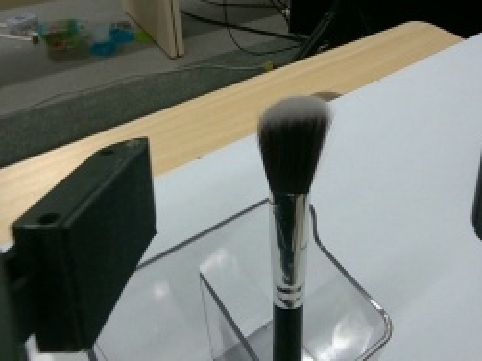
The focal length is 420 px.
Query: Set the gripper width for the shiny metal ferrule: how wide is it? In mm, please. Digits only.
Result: 13
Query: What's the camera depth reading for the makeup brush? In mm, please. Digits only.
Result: 140
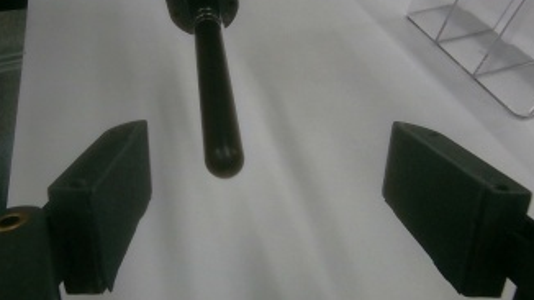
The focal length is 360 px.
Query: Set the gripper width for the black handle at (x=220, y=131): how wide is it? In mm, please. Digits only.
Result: 10
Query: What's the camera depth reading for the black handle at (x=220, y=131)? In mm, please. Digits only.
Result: 107
